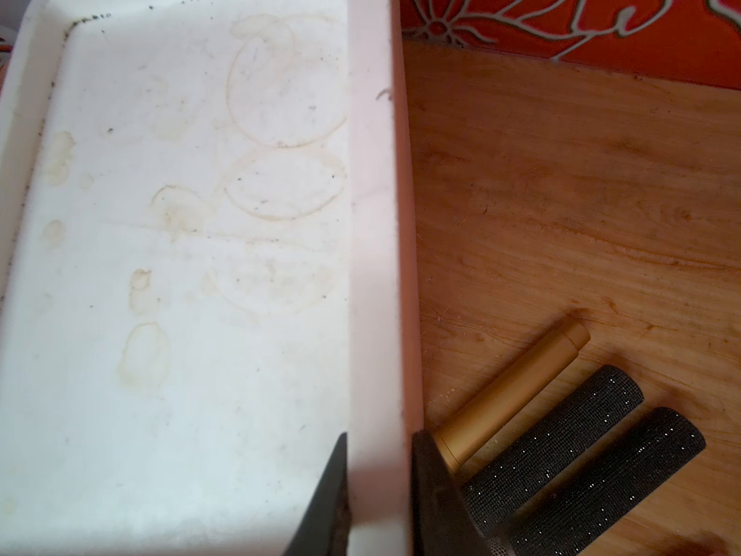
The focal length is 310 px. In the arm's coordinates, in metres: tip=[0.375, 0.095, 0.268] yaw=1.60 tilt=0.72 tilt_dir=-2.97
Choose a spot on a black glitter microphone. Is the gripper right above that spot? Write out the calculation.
Black glitter microphone: pixel (522, 470)
Spot straight below the gripper: (388, 451)
Gap right in the image ≈ 0.100 m
Gap up in the image ≈ -0.071 m
Image right, in the arm's axes = (cos(yaw), sin(yaw)) = (cos(1.60), sin(1.60)) = (-0.029, 1.000)
Image up, in the arm's axes = (-sin(yaw), cos(yaw)) = (-1.000, -0.029)
Move = gap right * image right + gap up * image up = 0.100 * (-0.029, 1.000) + (-0.071) * (-1.000, -0.029) = (0.068, 0.102) m
Goal = tip + move = (0.375, 0.095) + (0.068, 0.102) = (0.443, 0.197) m
Length of the move = sqrt(0.068^2 + 0.102^2) = 0.123 m
Lined up (within 0.02 m)? 0.123 >= 0.02, so no
